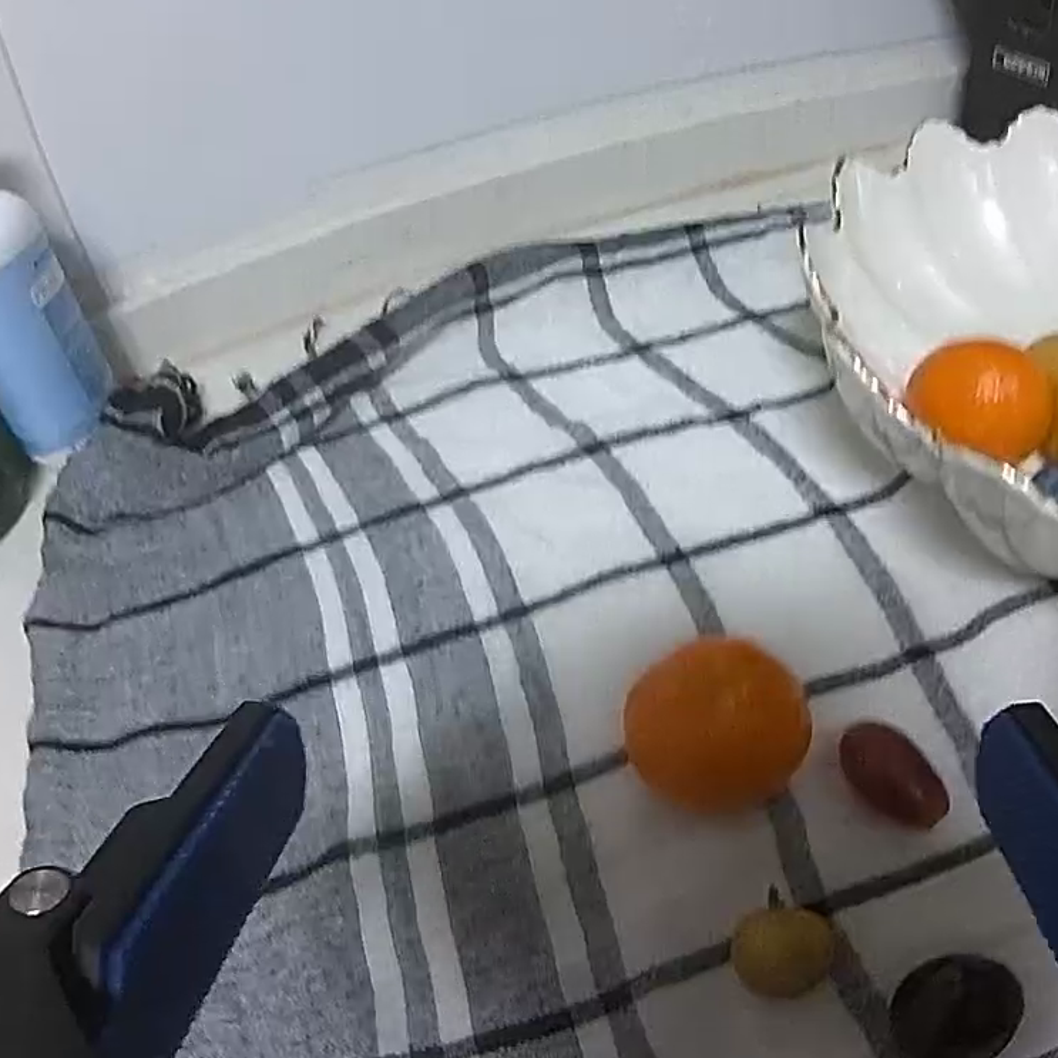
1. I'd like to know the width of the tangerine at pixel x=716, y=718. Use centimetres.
4.4
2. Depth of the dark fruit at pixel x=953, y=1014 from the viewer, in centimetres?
14.9
